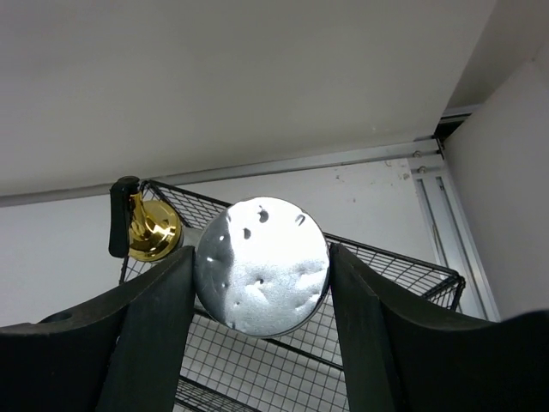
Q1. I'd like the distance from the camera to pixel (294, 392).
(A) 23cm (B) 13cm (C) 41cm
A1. C

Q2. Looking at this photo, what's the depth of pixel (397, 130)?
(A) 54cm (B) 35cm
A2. A

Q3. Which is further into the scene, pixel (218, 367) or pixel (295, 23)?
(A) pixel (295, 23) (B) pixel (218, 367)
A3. B

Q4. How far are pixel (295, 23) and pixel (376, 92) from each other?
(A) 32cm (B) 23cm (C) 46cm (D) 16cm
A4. D

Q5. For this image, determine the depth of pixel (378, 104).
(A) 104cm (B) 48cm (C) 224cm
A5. B

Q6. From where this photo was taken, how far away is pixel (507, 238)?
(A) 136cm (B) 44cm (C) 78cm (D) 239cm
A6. B

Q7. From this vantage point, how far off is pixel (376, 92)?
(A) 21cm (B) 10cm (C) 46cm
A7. C

